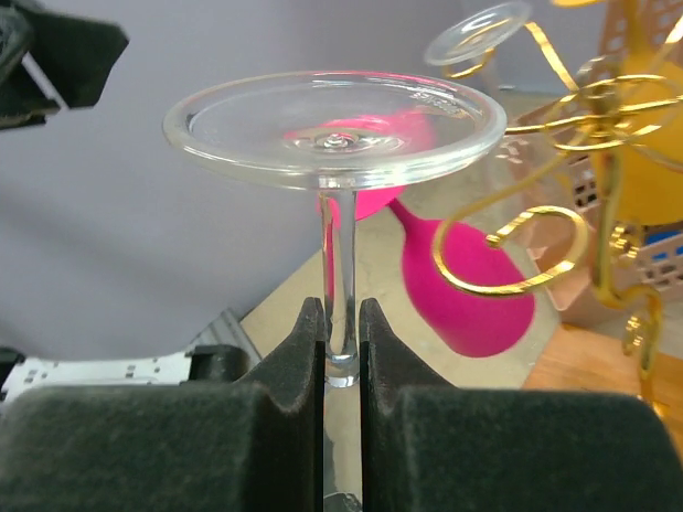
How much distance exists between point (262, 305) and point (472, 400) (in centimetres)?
79.1

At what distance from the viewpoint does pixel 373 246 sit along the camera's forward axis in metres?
0.756

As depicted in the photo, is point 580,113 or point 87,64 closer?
point 580,113

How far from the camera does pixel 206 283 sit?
0.804 metres

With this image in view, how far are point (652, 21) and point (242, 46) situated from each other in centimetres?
56.1

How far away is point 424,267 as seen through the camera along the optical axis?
11.21 inches

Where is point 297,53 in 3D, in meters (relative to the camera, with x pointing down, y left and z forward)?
(-0.345, 0.075, 0.740)

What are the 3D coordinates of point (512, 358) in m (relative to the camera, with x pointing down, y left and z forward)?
(0.116, -0.194, 0.485)

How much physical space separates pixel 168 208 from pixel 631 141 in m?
0.685

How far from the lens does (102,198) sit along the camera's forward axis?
0.678m

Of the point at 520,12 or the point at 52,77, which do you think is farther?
the point at 52,77

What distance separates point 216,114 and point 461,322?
0.771ft

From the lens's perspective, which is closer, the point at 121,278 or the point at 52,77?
the point at 52,77

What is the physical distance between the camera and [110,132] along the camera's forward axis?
0.654m

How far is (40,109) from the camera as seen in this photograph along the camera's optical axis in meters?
0.287

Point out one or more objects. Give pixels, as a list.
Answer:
- wine glass [334,129]

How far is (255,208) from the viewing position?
797 mm

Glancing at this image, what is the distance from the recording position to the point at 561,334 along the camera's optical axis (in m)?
0.454
